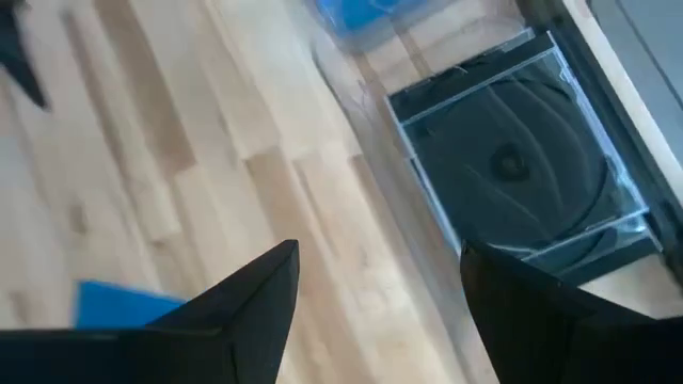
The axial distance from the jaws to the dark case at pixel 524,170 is 0.145 m.
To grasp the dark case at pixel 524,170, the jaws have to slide right.
